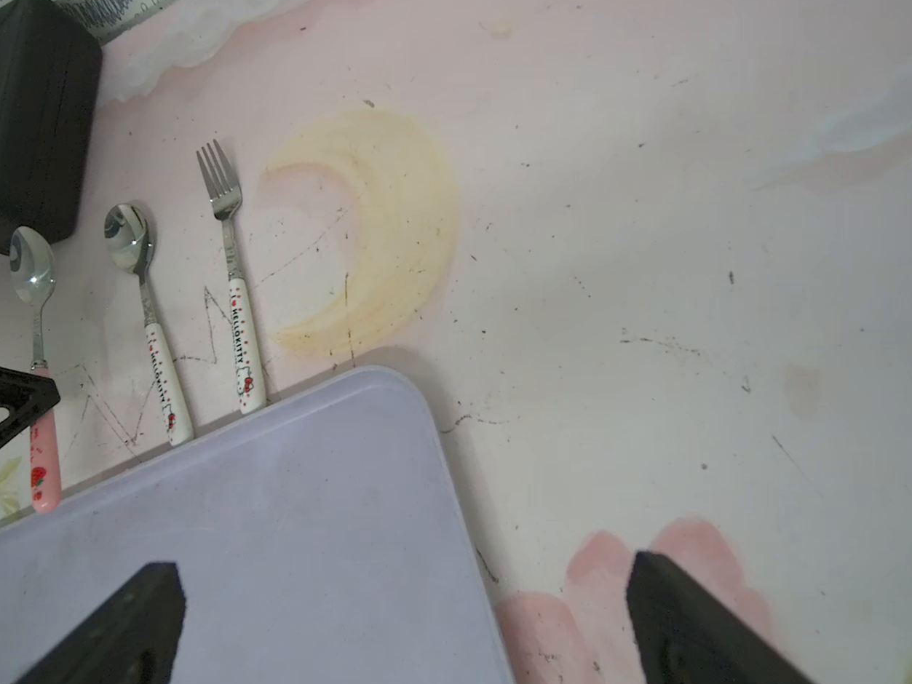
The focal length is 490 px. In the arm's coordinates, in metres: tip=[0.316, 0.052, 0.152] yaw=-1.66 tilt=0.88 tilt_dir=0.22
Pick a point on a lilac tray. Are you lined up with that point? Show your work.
Lilac tray: at (340, 647)
Going straight down, the gripper lands at: (510, 541)
Offset right in the image ≈ -0.082 m
Offset up in the image ≈ -0.046 m
Image right, in the arm's axes = (cos(yaw), sin(yaw)) = (cos(-1.66), sin(-1.66)) = (-0.089, -0.996)
Image up, in the arm's axes = (-sin(yaw), cos(yaw)) = (0.996, -0.089)
Move = offset right × image right + offset up × image up = -0.082 × (-0.089, -0.996) + (-0.046) × (0.996, -0.089) = (-0.039, 0.086) m
Goal = tip + move = (0.316, 0.052) + (-0.039, 0.086) = (0.277, 0.138) m
Length of the move = √((-0.039)² + 0.086²) = 0.094 m
Lined up (within 0.02 m)? 0.094 ≥ 0.02, so no
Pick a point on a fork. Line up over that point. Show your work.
Fork: at (224, 189)
Going straight down, the gripper lands at: (510, 541)
Offset right in the image ≈ -0.183 m
Offset up in the image ≈ 0.205 m
Image right, in the arm's axes = (cos(yaw), sin(yaw)) = (cos(-1.66), sin(-1.66)) = (-0.089, -0.996)
Image up, in the arm's axes = (-sin(yaw), cos(yaw)) = (0.996, -0.089)
Move = offset right × image right + offset up × image up = -0.183 × (-0.089, -0.996) + 0.205 × (0.996, -0.089) = (0.220, 0.164) m
Goal = tip + move = (0.316, 0.052) + (0.220, 0.164) = (0.536, 0.216) m
Length of the move = √(0.220² + 0.164²) = 0.274 m
Lined up to begin with (within 0.02 m)? 0.274 ≥ 0.02, so no
